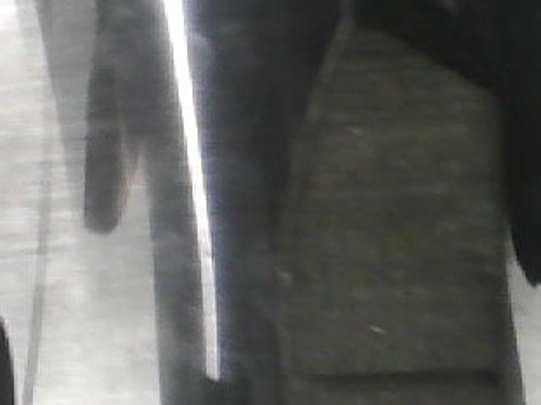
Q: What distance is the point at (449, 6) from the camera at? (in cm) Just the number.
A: 13.5
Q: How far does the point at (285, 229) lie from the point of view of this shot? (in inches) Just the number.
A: 5.6
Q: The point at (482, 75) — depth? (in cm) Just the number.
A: 13.7
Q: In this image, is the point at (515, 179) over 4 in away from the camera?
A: Yes.
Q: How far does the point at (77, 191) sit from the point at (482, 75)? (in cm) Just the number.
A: 7.1
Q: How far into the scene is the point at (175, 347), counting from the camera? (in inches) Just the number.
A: 6.1
